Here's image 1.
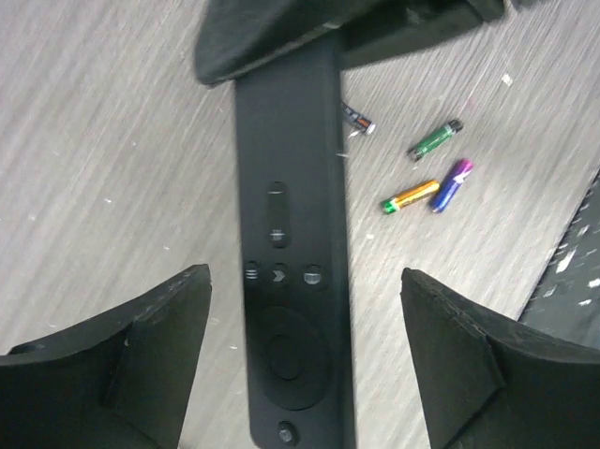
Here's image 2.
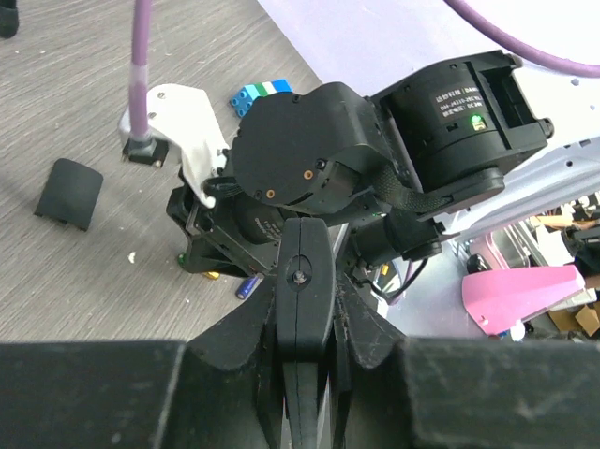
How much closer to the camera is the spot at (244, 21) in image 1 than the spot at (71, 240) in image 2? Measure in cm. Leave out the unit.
21.1
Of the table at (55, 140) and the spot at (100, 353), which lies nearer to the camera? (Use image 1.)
spot at (100, 353)
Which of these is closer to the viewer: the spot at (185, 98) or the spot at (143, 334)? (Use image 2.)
spot at (185, 98)
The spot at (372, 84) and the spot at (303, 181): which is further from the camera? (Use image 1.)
spot at (372, 84)
